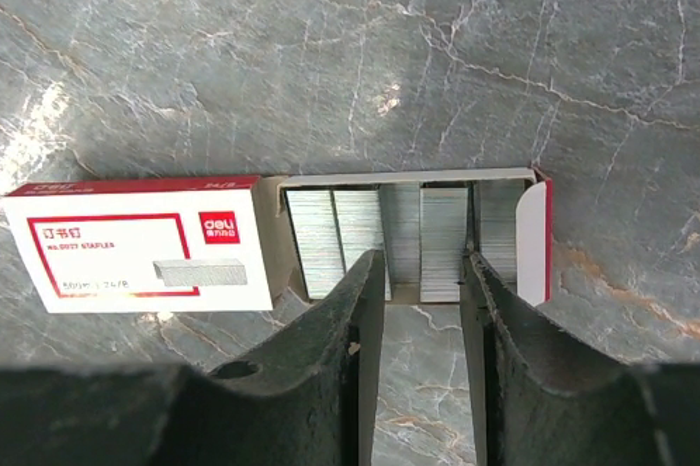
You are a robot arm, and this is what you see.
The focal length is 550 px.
Measured along the approach axis, the fingertips are short of the slid-open box @ (x=165, y=244) by 0.6 cm.
The TCP must translate sideways to align with the slid-open box @ (x=165, y=244), by 7.1 cm left.
